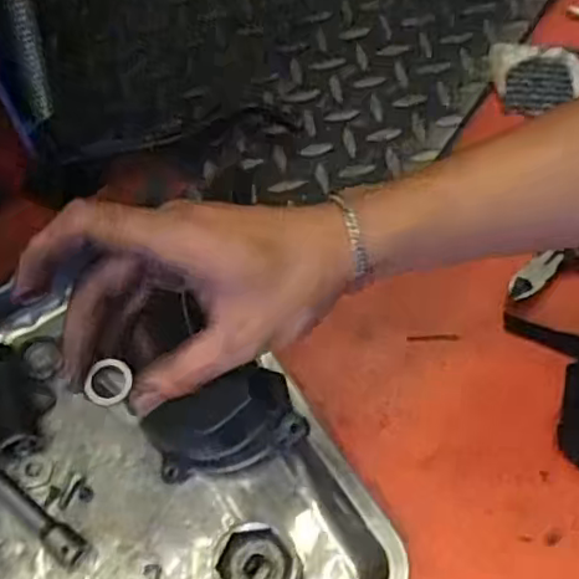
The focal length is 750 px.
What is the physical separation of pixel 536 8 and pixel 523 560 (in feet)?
1.747

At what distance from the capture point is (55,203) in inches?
25.27

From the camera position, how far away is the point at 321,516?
0.493m

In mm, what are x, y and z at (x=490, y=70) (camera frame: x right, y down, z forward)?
(183, -198, 707)

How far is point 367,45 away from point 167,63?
0.611 feet

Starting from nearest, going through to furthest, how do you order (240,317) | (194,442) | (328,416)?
(240,317) → (194,442) → (328,416)

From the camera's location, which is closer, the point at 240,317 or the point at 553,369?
the point at 240,317

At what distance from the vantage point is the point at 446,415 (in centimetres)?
53.8

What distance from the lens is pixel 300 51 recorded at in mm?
730

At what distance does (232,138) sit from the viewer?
0.654 metres

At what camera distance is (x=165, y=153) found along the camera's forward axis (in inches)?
25.42

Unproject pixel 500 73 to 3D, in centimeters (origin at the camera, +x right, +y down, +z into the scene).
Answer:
(19.1, -19.4, 70.4)

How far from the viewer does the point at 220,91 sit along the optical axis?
706 millimetres

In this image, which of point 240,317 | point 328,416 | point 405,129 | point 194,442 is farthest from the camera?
point 405,129

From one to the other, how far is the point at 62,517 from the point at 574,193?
37.9 cm

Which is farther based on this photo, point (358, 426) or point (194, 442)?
point (358, 426)

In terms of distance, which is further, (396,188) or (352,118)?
(352,118)

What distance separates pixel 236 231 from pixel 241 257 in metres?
0.011

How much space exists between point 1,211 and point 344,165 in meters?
0.292

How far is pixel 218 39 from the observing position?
2.343 ft

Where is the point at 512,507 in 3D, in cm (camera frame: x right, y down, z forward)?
(15.2, 14.8, 50.2)

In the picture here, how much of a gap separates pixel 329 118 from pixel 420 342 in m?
0.234

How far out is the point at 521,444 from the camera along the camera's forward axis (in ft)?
1.724
